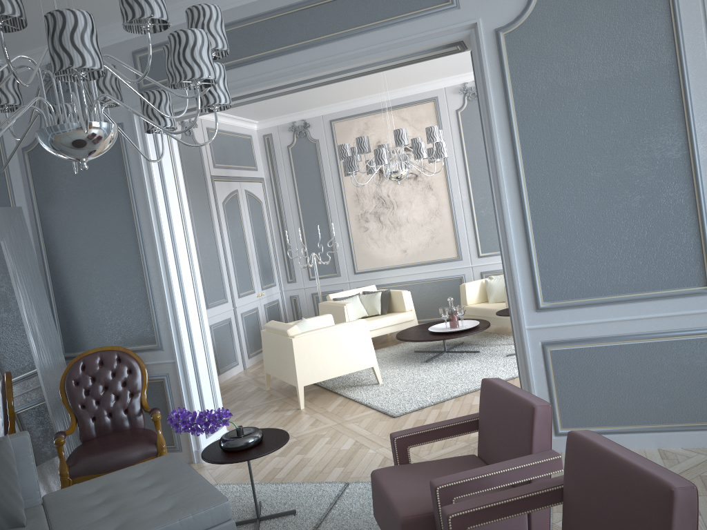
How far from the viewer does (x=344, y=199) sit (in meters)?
7.23

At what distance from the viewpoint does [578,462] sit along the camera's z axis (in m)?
1.74

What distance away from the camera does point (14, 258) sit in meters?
3.84

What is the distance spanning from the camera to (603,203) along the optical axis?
2.99 m

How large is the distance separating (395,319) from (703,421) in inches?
142

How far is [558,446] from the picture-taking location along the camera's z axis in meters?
3.17

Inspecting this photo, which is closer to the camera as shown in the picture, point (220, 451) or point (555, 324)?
point (220, 451)

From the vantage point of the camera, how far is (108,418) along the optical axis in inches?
144

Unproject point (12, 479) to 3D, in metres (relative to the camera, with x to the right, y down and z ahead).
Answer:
(-1.37, 0.90, 2.45)

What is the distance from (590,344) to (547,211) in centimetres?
70

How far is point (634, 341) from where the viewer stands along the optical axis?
3.01m

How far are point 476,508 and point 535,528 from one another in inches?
17.8

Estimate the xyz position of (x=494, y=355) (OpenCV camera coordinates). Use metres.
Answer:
(1.23, 0.88, 5.34)

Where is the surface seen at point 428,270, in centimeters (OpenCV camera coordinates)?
(86, 18, 700)

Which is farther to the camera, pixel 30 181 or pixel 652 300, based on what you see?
pixel 30 181

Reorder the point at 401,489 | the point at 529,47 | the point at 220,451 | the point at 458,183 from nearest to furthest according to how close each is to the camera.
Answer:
the point at 401,489, the point at 220,451, the point at 529,47, the point at 458,183

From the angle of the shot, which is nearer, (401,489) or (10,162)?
(401,489)

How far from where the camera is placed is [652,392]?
3000 millimetres

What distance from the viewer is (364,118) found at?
706 centimetres

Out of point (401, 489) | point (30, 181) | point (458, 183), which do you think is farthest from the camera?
point (458, 183)

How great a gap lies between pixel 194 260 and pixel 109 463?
136 cm

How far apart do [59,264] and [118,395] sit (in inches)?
39.8

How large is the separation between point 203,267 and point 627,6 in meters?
4.37
